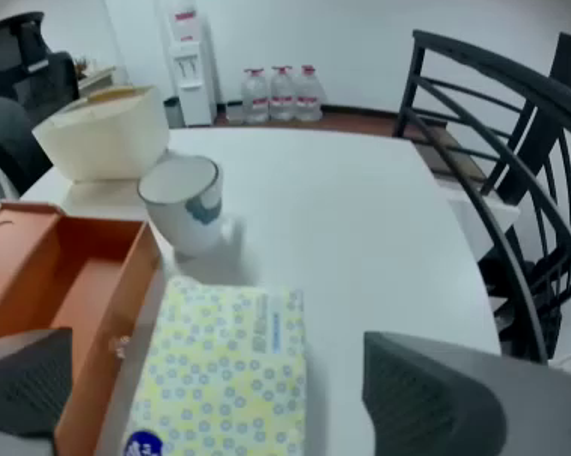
Input: Along the viewing direction, how far away is the spot at (199,310) (inches)? Tell me briefly.
Output: Close to 5.9 in.
Input: In terms of distance to the camera, which is greater: the spot at (36,264) or the spot at (89,413)? Tell me briefly.
Output: Probably the spot at (36,264).
Input: Is the spot at (193,386) more distant from the camera than 2.4 in? Answer yes or no.
Output: yes
Input: depth from camera for the spot at (232,425)
[inches] Tell me briefly.
Output: 4.1 in.
Input: Report the depth value at the spot at (100,339). [inches] Tell me briefly.
Output: 4.8 in or so.
Input: Check whether the distance from the camera to the spot at (175,232) exceeds 20 in. Answer yes or no.
Output: no
